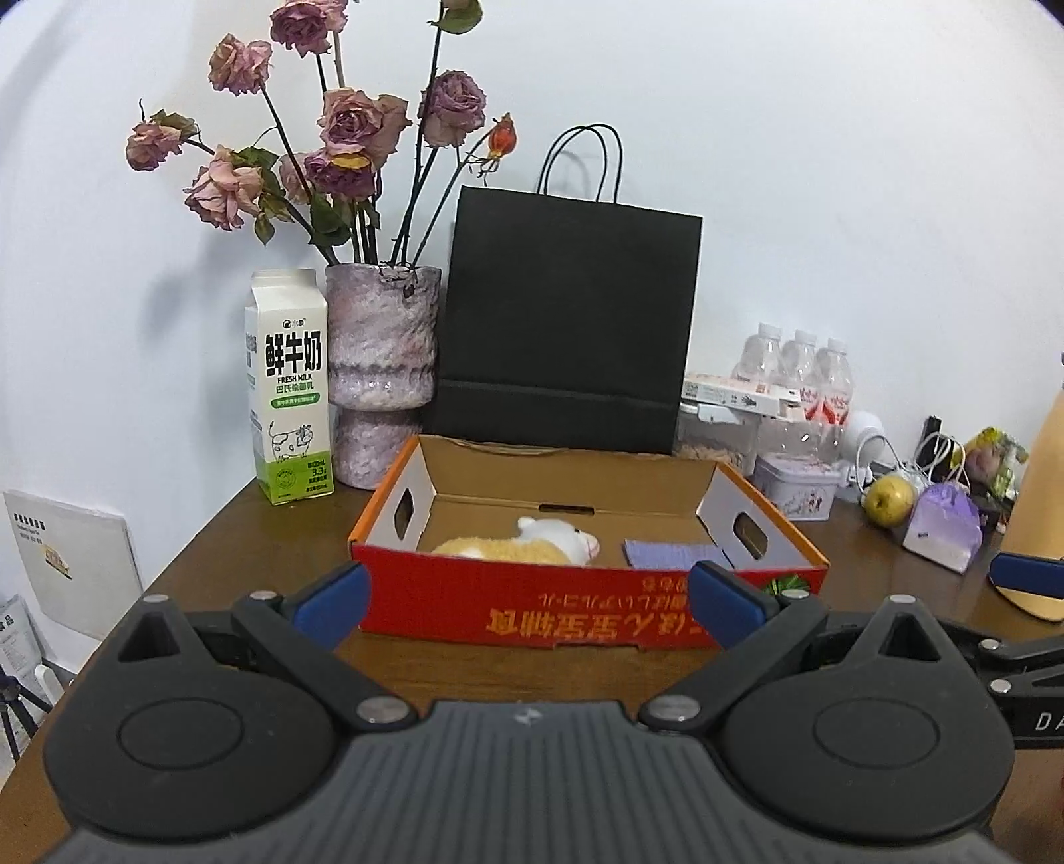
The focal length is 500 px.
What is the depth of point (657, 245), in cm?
45.8
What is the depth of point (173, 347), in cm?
55.5
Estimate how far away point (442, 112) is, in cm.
34.4
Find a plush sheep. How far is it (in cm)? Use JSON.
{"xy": [544, 541], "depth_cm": 33.8}
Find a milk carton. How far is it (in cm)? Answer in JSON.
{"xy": [286, 328], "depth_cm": 41.6}
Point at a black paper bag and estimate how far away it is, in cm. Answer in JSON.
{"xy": [563, 328], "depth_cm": 48.5}
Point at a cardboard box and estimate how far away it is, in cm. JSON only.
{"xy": [445, 490], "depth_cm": 50.8}
